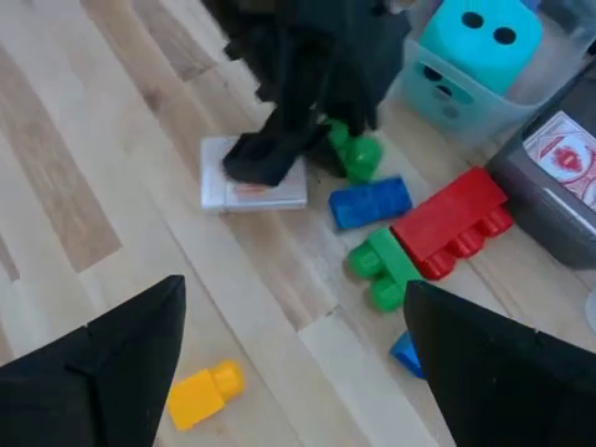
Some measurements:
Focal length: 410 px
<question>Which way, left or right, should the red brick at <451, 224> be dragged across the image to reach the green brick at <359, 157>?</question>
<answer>left</answer>
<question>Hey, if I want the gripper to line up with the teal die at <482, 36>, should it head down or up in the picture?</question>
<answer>up</answer>
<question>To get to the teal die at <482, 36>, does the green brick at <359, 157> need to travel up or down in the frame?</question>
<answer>up</answer>
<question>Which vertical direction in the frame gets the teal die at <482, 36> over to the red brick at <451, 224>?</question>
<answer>down</answer>
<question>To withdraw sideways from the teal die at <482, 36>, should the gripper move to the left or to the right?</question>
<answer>left</answer>
